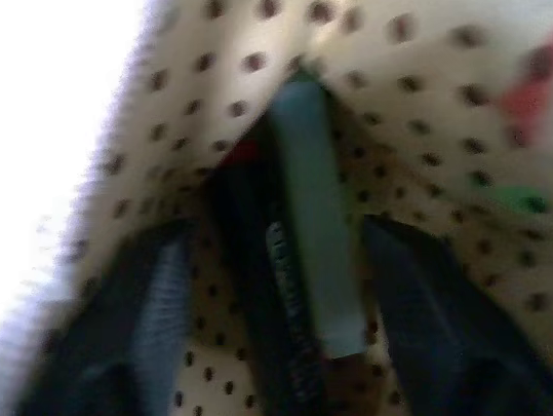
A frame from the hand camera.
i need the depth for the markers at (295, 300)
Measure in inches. 4.2
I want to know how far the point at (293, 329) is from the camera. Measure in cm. 10.6
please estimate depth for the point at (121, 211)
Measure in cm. 7.1
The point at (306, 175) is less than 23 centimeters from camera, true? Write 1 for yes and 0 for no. 1
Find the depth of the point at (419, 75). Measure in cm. 7.3
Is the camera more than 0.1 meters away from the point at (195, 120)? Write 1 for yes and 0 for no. 0
